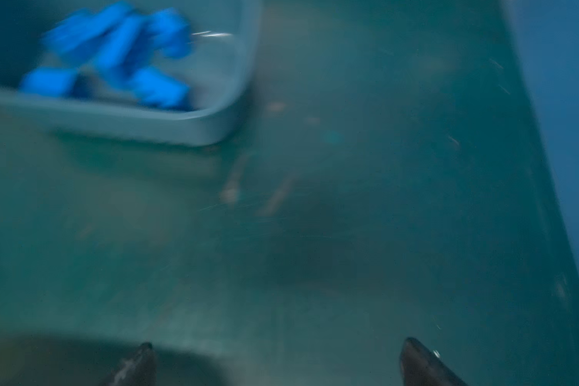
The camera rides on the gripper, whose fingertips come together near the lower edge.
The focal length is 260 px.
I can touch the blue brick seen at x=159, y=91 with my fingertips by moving 0.104 m to the left, 0.069 m up and 0.204 m forward.
